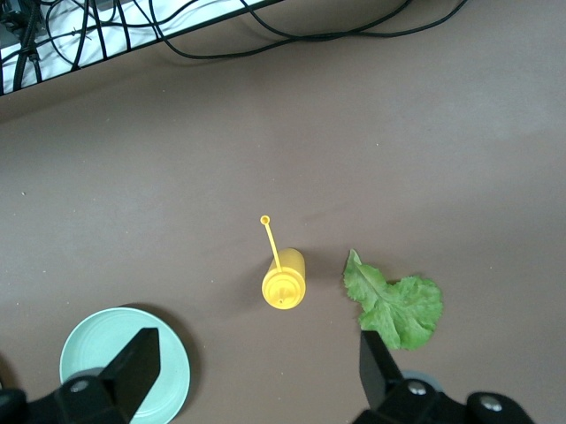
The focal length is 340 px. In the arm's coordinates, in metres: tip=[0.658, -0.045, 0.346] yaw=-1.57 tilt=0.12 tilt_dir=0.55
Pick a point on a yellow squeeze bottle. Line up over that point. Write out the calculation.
Yellow squeeze bottle: pixel (284, 287)
Where the gripper would land: (287, 262)
Gap right in the picture ≈ -0.002 m
Gap up in the picture ≈ -0.020 m
Picture right, in the arm's axes = (cos(yaw), sin(yaw)) = (cos(-1.57), sin(-1.57)) = (0.001, -1.000)
Picture up, in the arm's axes = (-sin(yaw), cos(yaw)) = (1.000, 0.001)
Move = gap right × picture right + gap up × picture up = -0.002 × (0.001, -1.000) + (-0.020) × (1.000, 0.001) = (-0.020, 0.002) m
Goal = tip + move = (0.658, -0.045) + (-0.020, 0.002) = (0.638, -0.043) m
Distance to move = √((-0.020)² + 0.002²) = 0.02010 m
Lined up before moving (within 0.02 m)? 0.02010 ≥ 0.02, so no
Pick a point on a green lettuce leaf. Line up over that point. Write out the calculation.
Green lettuce leaf: pixel (403, 309)
Where the gripper would land: (287, 262)
Gap right in the picture ≈ 0.161 m
Gap up in the picture ≈ -0.086 m
Picture right, in the arm's axes = (cos(yaw), sin(yaw)) = (cos(-1.57), sin(-1.57)) = (0.001, -1.000)
Picture up, in the arm's axes = (-sin(yaw), cos(yaw)) = (1.000, 0.001)
Move = gap right × picture right + gap up × picture up = 0.161 × (0.001, -1.000) + (-0.086) × (1.000, 0.001) = (-0.086, -0.161) m
Goal = tip + move = (0.658, -0.045) + (-0.086, -0.161) = (0.572, -0.206) m
Distance to move = √((-0.086)² + (-0.161)²) = 0.183 m
Lined up before moving (within 0.02 m)? 0.183 ≥ 0.02, so no
